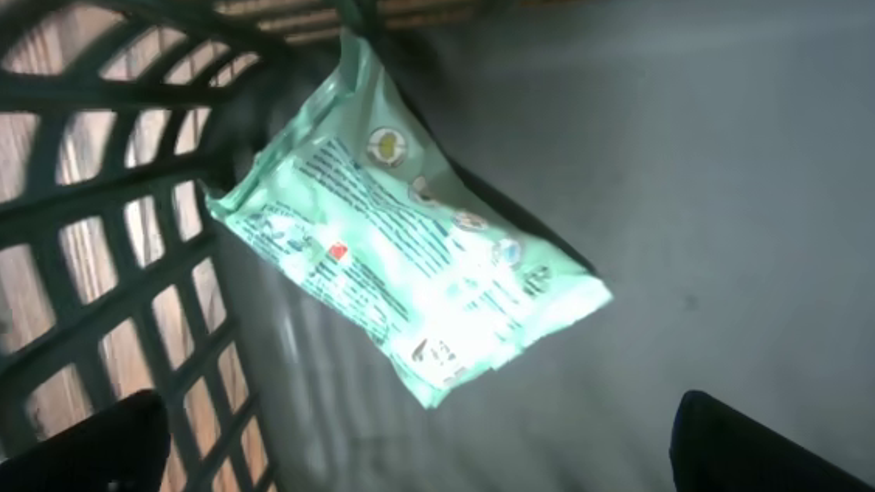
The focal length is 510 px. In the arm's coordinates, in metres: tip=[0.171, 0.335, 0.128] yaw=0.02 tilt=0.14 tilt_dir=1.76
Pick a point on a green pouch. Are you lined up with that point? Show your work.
Green pouch: at (352, 208)
Where the gripper would land: (414, 265)
Gap right in the picture ≈ -0.021 m
Gap up in the picture ≈ 0.020 m
Picture right, in the arm's axes = (cos(yaw), sin(yaw)) = (cos(0.02), sin(0.02)) = (1.000, 0.020)
Picture up, in the arm's axes = (-sin(yaw), cos(yaw)) = (-0.020, 1.000)
Move = gap right × picture right + gap up × picture up = -0.021 × (1.000, 0.020) + 0.020 × (-0.020, 1.000) = (-0.021, 0.020) m
New position = tip + move = (0.171, 0.335) + (-0.021, 0.020) = (0.150, 0.355) m
Length of the move = √((-0.021)² + 0.020²) = 0.029 m
Lined up (within 0.02 m)? 0.029 ≥ 0.02, so no
